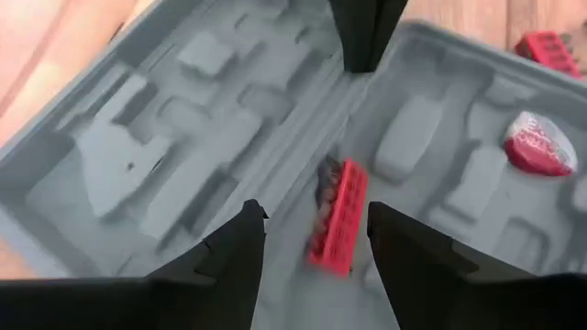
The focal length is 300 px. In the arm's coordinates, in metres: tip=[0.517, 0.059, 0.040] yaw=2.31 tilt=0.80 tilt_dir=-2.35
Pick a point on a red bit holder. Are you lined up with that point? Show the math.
Red bit holder: pixel (338, 216)
Where the gripper would land, going straight down: (318, 233)
Offset right in the picture ≈ 0.009 m
Offset up in the picture ≈ 0.007 m
Picture right, in the arm's axes = (cos(yaw), sin(yaw)) = (cos(2.31), sin(2.31)) = (-0.674, 0.739)
Picture up, in the arm's axes = (-sin(yaw), cos(yaw)) = (-0.739, -0.674)
Move = offset right * picture right + offset up * picture up = 0.009 * (-0.674, 0.739) + 0.007 * (-0.739, -0.674) = (-0.011, 0.002) m
Goal = tip + move = (0.517, 0.059) + (-0.011, 0.002) = (0.506, 0.061) m
Length of the move = sqrt((-0.011)^2 + 0.002^2) = 0.011 m
Lined up (within 0.02 m)? 0.011 < 0.02, so yes
